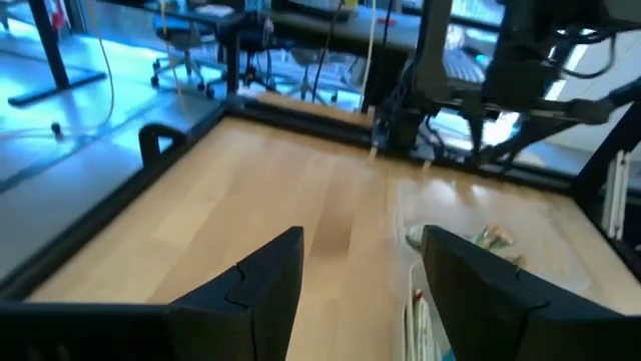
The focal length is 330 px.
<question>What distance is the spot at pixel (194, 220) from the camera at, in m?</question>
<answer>0.418 m</answer>
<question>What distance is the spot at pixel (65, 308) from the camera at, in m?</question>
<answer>0.035 m</answer>
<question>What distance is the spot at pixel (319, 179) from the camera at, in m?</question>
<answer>0.543 m</answer>
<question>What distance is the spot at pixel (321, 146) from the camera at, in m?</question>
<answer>0.633 m</answer>
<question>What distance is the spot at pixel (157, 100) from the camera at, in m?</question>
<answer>2.570 m</answer>
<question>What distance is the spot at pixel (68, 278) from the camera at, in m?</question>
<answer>0.322 m</answer>
